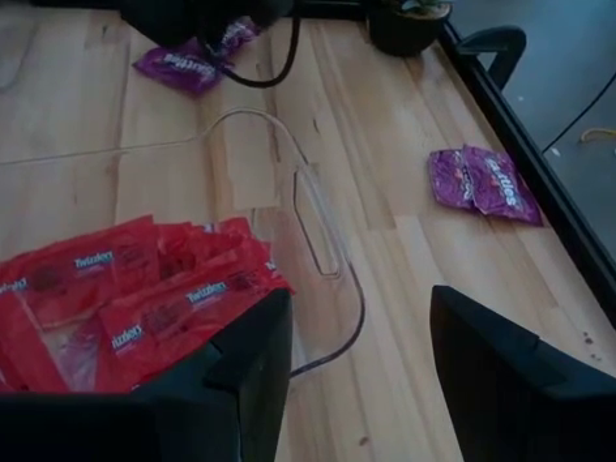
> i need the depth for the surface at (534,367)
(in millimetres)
Around 65 millimetres
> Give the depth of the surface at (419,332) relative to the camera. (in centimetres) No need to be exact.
Around 31 centimetres
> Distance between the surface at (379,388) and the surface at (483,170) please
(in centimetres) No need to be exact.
Around 24 centimetres
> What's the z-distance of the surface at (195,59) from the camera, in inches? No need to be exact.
Around 18 inches
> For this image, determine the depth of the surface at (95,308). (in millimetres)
Around 270 millimetres
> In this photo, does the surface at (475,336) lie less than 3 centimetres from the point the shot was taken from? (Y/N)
N
